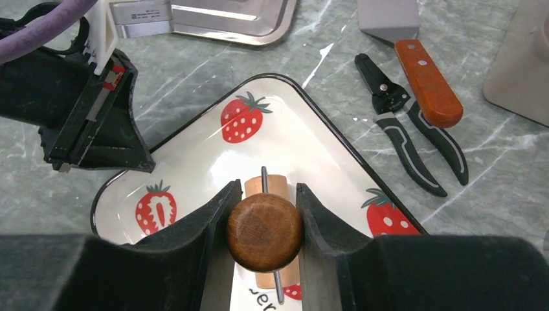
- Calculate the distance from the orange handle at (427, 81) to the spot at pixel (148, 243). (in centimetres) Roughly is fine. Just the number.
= 24
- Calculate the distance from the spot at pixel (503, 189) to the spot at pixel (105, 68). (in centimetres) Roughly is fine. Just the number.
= 37
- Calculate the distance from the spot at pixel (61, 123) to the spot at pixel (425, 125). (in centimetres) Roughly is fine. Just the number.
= 33
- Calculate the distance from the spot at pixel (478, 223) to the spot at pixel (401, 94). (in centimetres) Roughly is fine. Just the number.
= 15
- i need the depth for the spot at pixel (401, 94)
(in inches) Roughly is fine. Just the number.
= 12
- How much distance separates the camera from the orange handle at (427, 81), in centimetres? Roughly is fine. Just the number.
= 23
